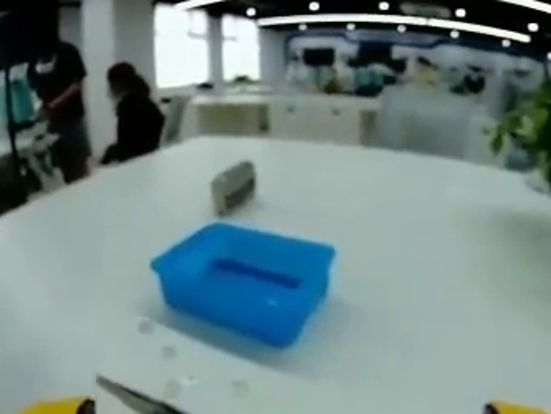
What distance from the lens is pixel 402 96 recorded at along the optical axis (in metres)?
1.61

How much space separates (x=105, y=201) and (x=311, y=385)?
60.8cm

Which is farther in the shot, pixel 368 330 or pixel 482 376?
pixel 368 330

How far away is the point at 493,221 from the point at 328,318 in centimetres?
43.3

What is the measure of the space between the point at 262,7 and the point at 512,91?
4128 mm

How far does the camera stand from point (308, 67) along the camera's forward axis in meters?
5.37

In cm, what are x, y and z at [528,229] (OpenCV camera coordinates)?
(47.4, 3.3, 52.9)

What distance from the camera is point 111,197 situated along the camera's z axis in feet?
2.32

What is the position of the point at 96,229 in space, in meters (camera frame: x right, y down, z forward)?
(-0.316, 0.035, 0.559)

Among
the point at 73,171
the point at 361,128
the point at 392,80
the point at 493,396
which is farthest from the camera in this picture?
the point at 392,80

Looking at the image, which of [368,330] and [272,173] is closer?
[368,330]

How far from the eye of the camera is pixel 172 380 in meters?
0.27

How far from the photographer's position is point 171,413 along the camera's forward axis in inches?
9.19

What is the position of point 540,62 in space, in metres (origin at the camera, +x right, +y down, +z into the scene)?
(4.282, -2.491, 4.145)

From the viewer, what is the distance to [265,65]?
5546 mm

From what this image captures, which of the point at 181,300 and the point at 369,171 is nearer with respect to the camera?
the point at 181,300

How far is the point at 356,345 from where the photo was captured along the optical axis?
1.003ft

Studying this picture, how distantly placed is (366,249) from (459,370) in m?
0.24

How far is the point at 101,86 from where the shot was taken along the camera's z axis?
3.62 meters

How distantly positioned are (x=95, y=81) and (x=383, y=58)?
13.811 ft

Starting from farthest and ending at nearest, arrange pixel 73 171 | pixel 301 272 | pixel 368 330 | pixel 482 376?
1. pixel 73 171
2. pixel 301 272
3. pixel 368 330
4. pixel 482 376

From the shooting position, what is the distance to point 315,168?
876 mm

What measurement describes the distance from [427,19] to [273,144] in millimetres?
5034
